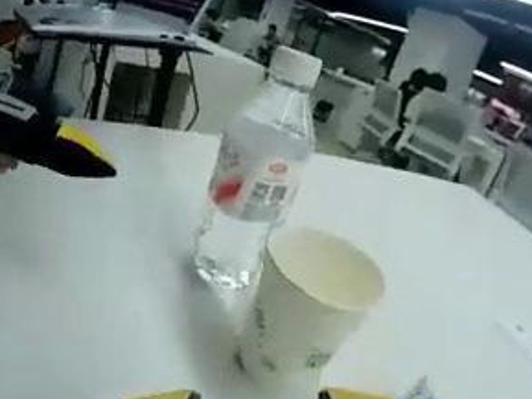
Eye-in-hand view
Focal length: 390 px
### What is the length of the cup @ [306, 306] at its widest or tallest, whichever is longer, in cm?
8.4 centimetres

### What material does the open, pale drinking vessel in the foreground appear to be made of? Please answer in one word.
Paper

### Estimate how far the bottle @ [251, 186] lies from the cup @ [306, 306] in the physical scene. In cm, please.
9.3 centimetres

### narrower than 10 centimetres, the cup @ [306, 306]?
yes

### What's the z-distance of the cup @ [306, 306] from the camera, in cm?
18.2 centimetres

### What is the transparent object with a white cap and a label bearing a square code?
It is a bottle.

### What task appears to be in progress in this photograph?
A gripper appears to be approaching items on a table, possibly in order to pick one up or move it.

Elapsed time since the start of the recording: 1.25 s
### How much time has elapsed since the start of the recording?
The elapsed time since the start of the recording is 1.25 s.

